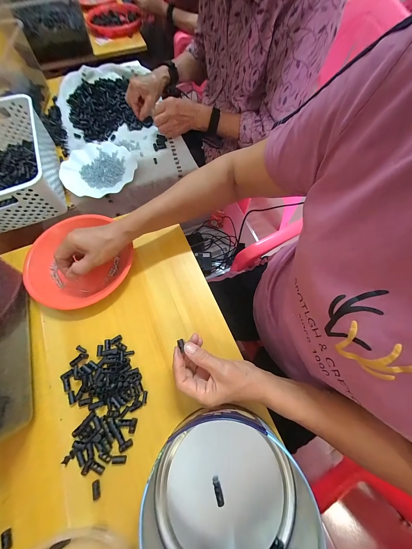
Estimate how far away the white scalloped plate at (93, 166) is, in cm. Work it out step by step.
Edge pixels: (59, 169), (136, 169)
Physical span: about 20.6 cm
Apparent span = 136 - 59 = 77 px
Focal length: about 200 px
Depth = focal length * physical span / apparent span = 200 * 20.6 / 77 = 53.5 cm
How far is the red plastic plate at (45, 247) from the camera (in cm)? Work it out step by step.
Edge pixels: (24, 262), (132, 262)
Physical span: about 20.4 cm
Apparent span = 132 - 24 = 108 px
Depth = focal length * physical span / apparent span = 200 * 20.4 / 108 = 37.8 cm
